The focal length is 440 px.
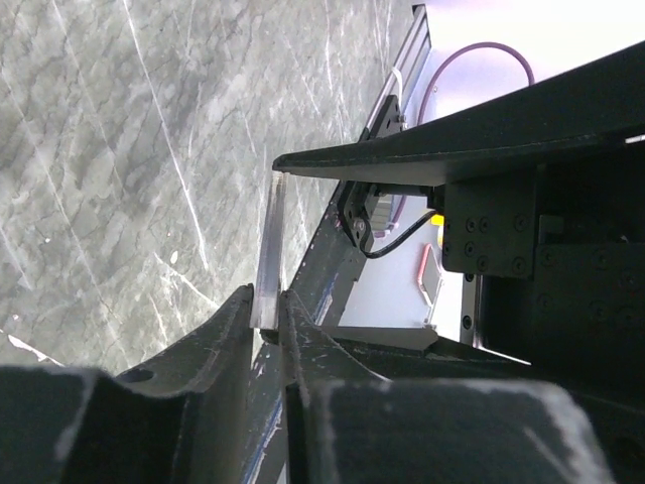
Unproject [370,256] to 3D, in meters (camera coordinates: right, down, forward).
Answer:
(0.048, 0.015, 0.458)

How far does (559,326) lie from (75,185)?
0.683 ft

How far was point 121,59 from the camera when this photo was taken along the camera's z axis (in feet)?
0.70

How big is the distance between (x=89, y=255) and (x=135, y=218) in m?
0.03

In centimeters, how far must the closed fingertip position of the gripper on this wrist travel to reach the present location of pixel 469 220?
8.9

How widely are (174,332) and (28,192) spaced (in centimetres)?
12.6

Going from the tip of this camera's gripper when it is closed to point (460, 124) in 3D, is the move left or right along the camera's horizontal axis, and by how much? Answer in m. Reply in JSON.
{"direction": "right", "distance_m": 0.061}

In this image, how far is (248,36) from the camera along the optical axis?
303 mm

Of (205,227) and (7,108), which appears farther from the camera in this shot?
(205,227)

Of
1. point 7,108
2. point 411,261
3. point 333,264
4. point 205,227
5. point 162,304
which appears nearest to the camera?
point 7,108

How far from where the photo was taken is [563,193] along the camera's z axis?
0.15 m

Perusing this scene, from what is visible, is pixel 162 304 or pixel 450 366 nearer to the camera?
pixel 450 366

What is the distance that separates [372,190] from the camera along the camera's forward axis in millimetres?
520

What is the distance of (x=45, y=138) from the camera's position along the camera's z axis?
0.604 feet

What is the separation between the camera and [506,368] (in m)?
0.13

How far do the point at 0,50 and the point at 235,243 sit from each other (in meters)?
0.18

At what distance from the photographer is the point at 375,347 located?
14.8 centimetres

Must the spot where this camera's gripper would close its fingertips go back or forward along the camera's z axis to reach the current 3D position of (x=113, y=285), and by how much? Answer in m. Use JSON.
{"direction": "forward", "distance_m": 0.078}

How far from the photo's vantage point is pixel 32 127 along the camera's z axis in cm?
17.9

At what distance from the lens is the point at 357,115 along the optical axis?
1.596ft

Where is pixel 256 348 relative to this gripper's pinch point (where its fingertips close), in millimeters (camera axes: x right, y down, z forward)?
(-36, 70, 209)

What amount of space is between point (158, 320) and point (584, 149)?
0.23 meters

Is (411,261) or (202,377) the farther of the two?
(411,261)

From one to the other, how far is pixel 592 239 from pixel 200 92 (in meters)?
0.22

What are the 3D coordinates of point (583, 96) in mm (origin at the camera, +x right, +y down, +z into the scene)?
(68, -38, 119)

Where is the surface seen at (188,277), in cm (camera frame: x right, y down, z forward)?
(-8.7, 2.3, 27.7)

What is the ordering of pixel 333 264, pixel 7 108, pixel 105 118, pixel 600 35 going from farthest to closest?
pixel 600 35 → pixel 333 264 → pixel 105 118 → pixel 7 108
